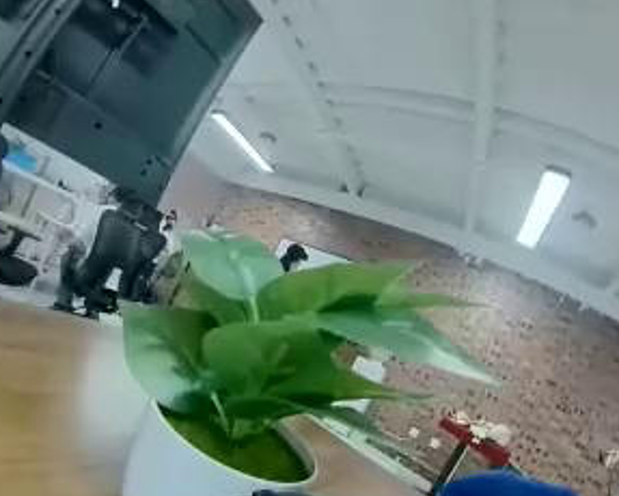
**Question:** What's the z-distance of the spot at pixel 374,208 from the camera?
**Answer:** 172.0 inches.

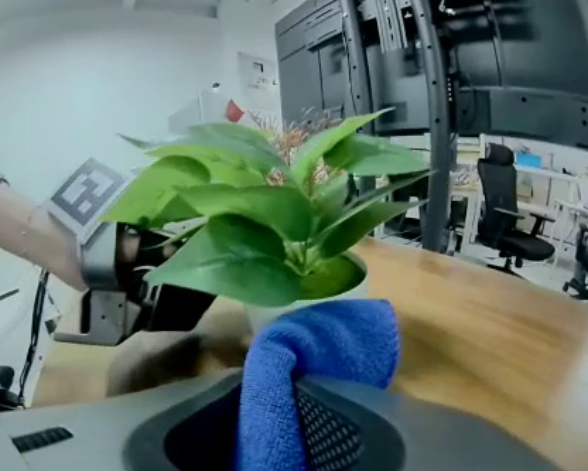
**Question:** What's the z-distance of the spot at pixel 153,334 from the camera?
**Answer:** 7.8 inches.

